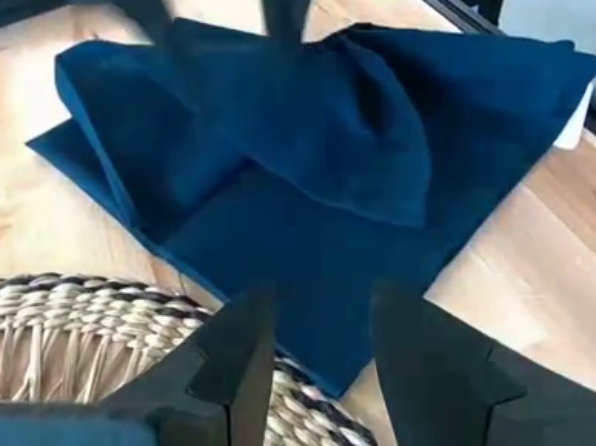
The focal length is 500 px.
From the look of it, pixel column 87, row 165 is 28cm from the camera.
The distance from the camera to the wicker at column 293, row 420 is 19cm.
In this image, the depth of pixel column 262, row 340 is roughly 8cm.
For pixel column 419, row 243 versus pixel column 382, row 31, the deeper object is pixel column 382, row 31.
Going straight from pixel column 261, row 319 to the wicker at column 293, row 420 covers 12cm.
From pixel column 382, row 31 to pixel column 262, row 340 it is 25cm.
Seen from the camera, pixel column 308, row 408 lies at a depth of 19cm.
Looking through the camera, pixel column 173, row 133 is about 28cm away.
